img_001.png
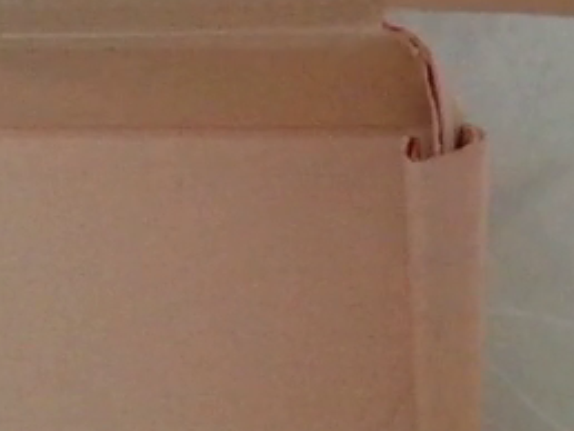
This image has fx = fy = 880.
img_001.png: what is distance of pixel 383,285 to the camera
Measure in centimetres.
11.3 centimeters

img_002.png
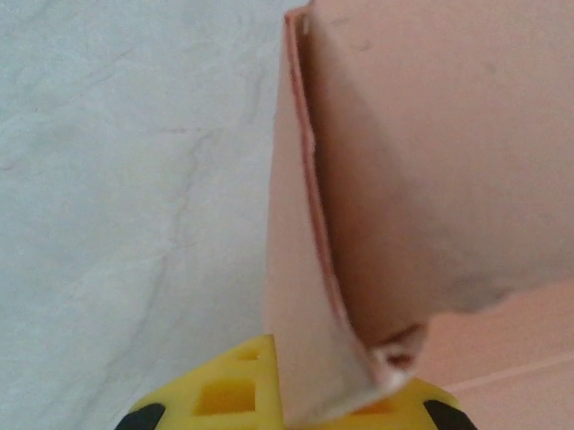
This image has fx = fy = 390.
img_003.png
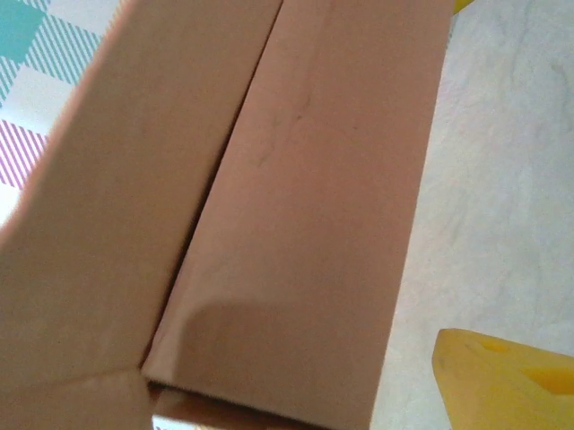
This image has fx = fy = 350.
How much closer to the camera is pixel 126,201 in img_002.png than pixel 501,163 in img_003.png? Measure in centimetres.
12.6 centimeters

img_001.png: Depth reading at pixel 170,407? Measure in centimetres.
12.3 centimeters

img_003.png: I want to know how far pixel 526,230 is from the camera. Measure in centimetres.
28.3 centimeters

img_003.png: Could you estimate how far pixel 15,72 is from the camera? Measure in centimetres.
40.9 centimeters

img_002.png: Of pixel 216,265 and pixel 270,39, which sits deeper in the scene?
pixel 270,39

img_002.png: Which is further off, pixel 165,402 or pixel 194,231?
pixel 194,231

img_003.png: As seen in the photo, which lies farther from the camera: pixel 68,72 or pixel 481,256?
pixel 68,72

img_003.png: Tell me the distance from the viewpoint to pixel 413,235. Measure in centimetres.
45.9 centimeters

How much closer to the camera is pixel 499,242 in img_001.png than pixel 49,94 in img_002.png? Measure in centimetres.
10.8 centimeters

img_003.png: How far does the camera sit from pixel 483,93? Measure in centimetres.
42.4 centimeters

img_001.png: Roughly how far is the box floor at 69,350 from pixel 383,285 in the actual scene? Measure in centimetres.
4.5 centimeters

